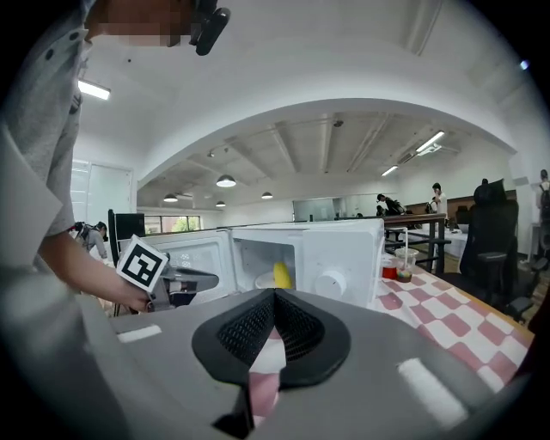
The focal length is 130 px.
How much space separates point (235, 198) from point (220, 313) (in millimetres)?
6102

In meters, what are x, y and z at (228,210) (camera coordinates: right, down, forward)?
(-2.213, -0.534, 5.803)

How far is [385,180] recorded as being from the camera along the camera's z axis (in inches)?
178.44

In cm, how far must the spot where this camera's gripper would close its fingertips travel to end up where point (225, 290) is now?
41.6

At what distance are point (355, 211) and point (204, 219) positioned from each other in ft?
22.08

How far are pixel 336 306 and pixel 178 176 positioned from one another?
213.34 inches

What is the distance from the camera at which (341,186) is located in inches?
199.92

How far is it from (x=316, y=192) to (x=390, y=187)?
3371 millimetres

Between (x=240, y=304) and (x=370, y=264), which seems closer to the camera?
(x=240, y=304)

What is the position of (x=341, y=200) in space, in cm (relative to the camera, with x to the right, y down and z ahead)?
(278.2, -88.7, 510.6)

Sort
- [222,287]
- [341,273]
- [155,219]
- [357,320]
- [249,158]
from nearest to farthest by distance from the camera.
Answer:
1. [357,320]
2. [341,273]
3. [222,287]
4. [249,158]
5. [155,219]

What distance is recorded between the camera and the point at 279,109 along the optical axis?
3.550 feet

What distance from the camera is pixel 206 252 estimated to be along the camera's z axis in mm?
401

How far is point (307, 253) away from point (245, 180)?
17.957 feet

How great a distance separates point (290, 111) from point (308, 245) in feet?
4.92

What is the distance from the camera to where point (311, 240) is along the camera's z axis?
17.8 cm

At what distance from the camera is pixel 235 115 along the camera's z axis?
47.63 inches

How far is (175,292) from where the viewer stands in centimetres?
17.6

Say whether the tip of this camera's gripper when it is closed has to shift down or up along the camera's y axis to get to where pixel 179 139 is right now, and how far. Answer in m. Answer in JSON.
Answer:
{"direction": "up", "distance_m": 1.297}

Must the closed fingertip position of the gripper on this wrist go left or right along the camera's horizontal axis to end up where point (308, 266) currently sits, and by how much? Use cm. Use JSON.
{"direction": "right", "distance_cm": 5.5}

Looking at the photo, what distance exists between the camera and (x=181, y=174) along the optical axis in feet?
12.56

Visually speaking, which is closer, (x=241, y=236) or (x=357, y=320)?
(x=357, y=320)

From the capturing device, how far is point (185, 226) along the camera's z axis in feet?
17.19

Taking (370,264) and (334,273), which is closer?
(370,264)

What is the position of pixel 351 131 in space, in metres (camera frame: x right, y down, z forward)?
(2.031, -2.450, 2.793)

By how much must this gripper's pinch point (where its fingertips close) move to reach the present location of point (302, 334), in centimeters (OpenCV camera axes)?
(2.5, 2.2, -3.8)

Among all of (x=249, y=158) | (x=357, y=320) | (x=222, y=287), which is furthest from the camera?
(x=249, y=158)
